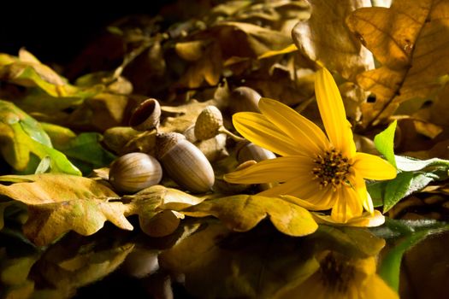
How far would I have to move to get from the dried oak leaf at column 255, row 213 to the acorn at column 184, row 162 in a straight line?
2.6 inches
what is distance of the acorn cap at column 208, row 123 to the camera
15.2 inches
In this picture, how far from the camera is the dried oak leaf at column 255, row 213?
12.5 inches
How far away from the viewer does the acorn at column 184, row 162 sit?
14.8 inches
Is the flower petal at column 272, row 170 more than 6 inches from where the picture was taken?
yes
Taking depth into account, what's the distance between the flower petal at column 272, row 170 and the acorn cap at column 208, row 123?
1.7 inches
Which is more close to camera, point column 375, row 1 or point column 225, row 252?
point column 225, row 252
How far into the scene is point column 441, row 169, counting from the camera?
13.9 inches
